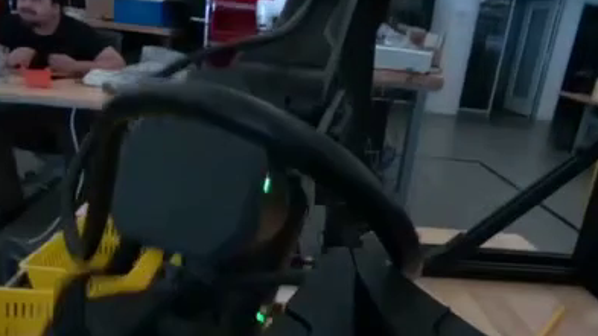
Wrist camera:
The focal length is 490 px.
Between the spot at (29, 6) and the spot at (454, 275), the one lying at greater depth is the spot at (29, 6).
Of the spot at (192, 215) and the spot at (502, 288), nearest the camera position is the spot at (192, 215).
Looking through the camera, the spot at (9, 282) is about 52.7 cm away.
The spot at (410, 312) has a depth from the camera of 7.3 cm.
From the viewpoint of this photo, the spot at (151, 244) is 18.6 cm away.
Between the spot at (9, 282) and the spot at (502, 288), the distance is 61.6 cm.
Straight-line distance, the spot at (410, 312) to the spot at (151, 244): 13.4 cm.
